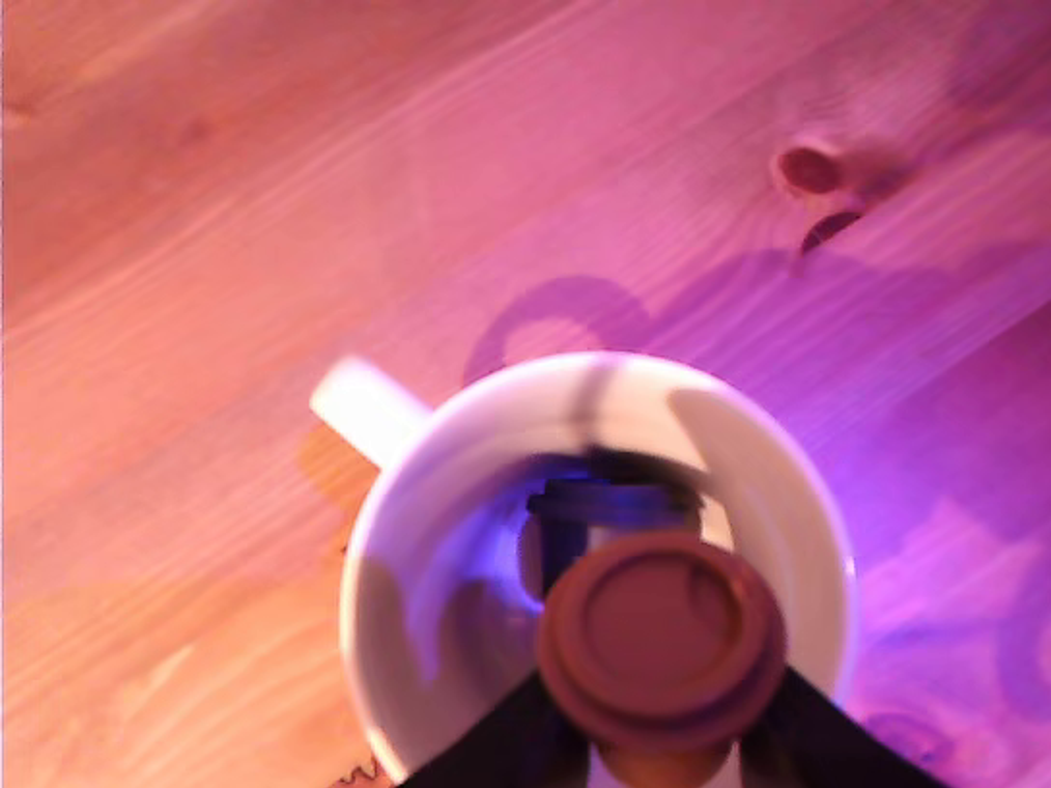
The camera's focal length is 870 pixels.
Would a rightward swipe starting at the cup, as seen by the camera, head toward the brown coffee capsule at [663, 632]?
Yes

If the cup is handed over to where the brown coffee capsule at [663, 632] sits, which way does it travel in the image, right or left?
Right

